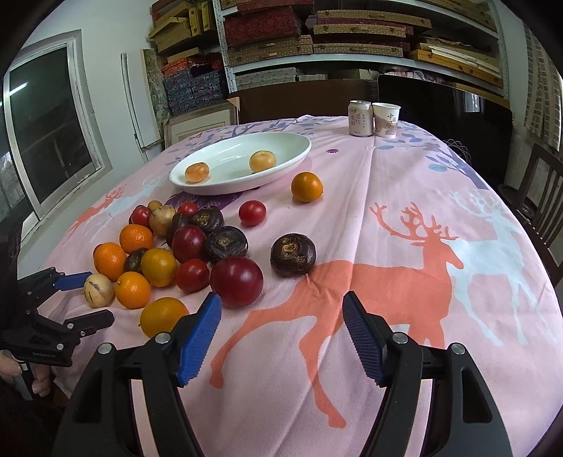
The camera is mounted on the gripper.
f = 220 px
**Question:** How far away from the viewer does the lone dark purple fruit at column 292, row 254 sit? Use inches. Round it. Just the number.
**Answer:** 7

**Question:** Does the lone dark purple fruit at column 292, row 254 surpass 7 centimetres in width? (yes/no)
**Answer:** No

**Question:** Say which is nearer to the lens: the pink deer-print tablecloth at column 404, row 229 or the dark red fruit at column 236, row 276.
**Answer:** dark red fruit

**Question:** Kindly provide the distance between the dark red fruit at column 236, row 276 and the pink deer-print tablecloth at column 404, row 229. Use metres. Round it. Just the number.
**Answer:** 0.17

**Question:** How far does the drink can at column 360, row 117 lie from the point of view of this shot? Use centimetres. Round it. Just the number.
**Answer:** 44

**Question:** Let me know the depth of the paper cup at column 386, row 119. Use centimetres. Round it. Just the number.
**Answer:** 41

